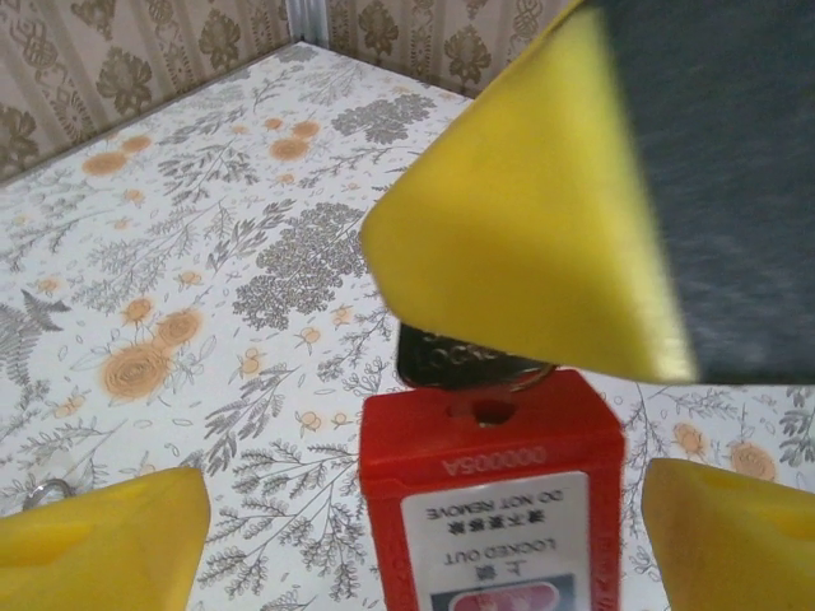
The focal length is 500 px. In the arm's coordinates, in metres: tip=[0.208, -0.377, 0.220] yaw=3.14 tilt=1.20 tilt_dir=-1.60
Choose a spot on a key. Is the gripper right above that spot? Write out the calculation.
Key: pixel (459, 362)
Going straight down, the gripper lands at: (421, 487)
Error right in the image ≈ 0.004 m
Error up in the image ≈ 0.004 m
Image right, in the arm's axes = (cos(yaw), sin(yaw)) = (cos(3.14), sin(3.14)) = (-1.000, 0.002)
Image up, in the arm's axes = (-sin(yaw), cos(yaw)) = (-0.002, -1.000)
Move = error right × image right + error up × image up = 0.004 × (-1.000, 0.002) + 0.004 × (-0.002, -1.000) = (-0.004, -0.004) m
Goal = tip + move = (0.208, -0.377) + (-0.004, -0.004) = (0.204, -0.381) m
Distance to move = √((-0.004)² + (-0.004)²) = 0.006 m
Lined up (within 0.02 m)? 0.006 < 0.02, so yes
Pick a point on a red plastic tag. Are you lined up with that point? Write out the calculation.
Red plastic tag: pixel (490, 446)
Going straight down, the gripper lands at: (421, 487)
Error right in the image ≈ 0.009 m
Error up in the image ≈ -0.005 m, after correcting for the viewing angle (in raw pixels, the point is above the landing spot)
Image right, in the arm's axes = (cos(yaw), sin(yaw)) = (cos(3.14), sin(3.14)) = (-1.000, 0.002)
Image up, in the arm's axes = (-sin(yaw), cos(yaw)) = (-0.002, -1.000)
Move = error right × image right + error up × image up = 0.009 × (-1.000, 0.002) + (-0.005) × (-0.002, -1.000) = (-0.009, 0.005) m
Goal = tip + move = (0.208, -0.377) + (-0.009, 0.005) = (0.199, -0.372) m
Distance to move = √((-0.009)² + 0.005²) = 0.010 m
Lined up (within 0.02 m)? 0.010 < 0.02, so yes
